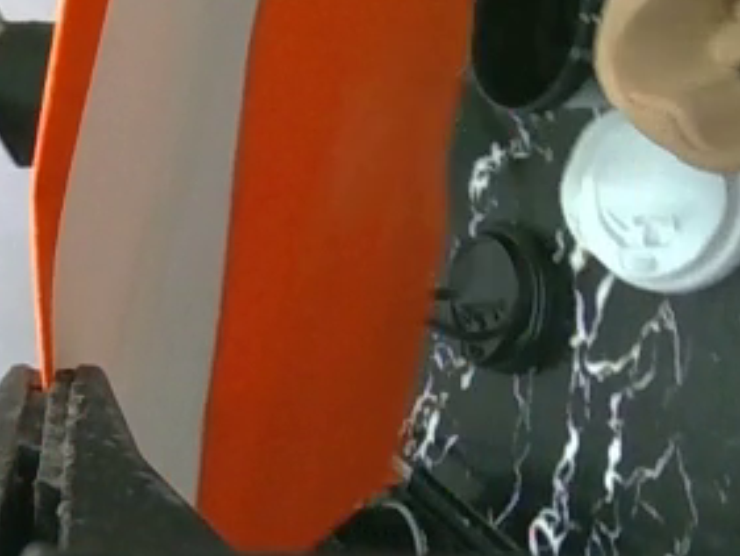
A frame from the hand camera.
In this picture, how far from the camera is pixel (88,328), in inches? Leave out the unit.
6.4

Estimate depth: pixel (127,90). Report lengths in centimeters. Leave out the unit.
16.3

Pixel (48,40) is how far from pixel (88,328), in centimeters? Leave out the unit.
33.1

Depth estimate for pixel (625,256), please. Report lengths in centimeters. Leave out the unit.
60.9

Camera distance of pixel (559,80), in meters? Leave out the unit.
0.542

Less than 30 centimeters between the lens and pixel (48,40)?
no

